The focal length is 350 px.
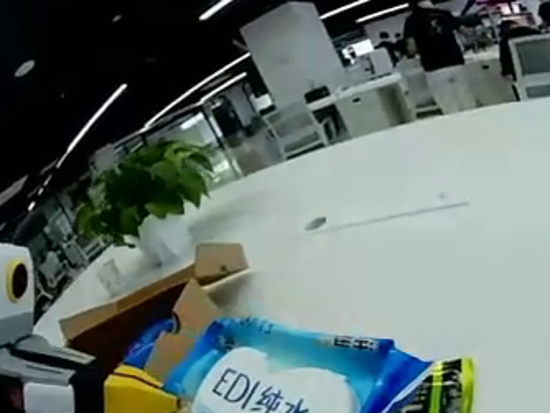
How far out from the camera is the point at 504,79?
88.97 inches

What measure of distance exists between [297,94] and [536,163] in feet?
17.847

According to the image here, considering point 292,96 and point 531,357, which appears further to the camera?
point 292,96

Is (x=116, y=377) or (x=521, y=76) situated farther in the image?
(x=521, y=76)

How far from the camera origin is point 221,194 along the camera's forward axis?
1308mm

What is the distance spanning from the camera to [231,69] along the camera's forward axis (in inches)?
235.89

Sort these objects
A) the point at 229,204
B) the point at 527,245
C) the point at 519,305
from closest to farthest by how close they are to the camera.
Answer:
the point at 519,305 < the point at 527,245 < the point at 229,204

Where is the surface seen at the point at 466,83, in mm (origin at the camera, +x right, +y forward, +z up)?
(1433, 2364, 1071)

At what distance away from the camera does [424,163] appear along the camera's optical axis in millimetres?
624

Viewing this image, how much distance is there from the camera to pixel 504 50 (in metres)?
1.968

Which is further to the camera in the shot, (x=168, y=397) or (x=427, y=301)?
(x=427, y=301)

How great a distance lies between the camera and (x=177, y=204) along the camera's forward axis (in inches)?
32.04

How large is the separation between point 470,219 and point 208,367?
0.347 metres

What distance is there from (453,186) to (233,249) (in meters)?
0.342

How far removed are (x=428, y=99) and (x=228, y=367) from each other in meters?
3.088

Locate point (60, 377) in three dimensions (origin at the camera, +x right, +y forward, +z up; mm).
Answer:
(-127, 152, -84)

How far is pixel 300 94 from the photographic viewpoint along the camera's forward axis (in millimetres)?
5552

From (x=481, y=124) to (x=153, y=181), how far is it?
0.773m

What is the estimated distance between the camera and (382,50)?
5.124 m

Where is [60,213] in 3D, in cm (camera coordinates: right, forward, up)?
(-397.8, 558.7, 12.7)

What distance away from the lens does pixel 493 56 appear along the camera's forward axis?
2361mm

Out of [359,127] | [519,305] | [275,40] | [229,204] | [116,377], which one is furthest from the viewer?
[275,40]

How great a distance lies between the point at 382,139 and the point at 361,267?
0.630m
